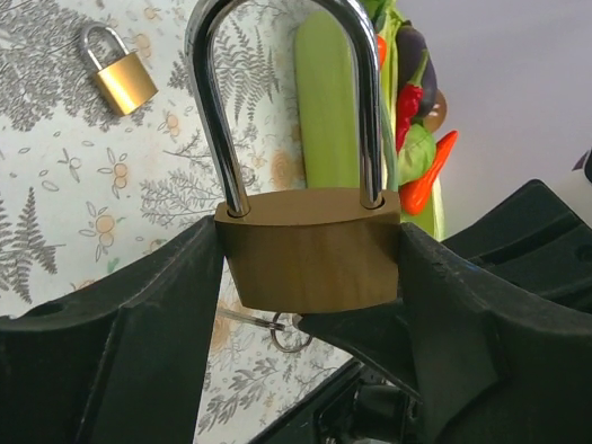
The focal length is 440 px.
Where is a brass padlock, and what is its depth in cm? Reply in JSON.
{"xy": [312, 249], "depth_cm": 13.0}
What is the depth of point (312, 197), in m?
0.143
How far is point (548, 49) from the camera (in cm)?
71.3
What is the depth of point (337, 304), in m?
0.138
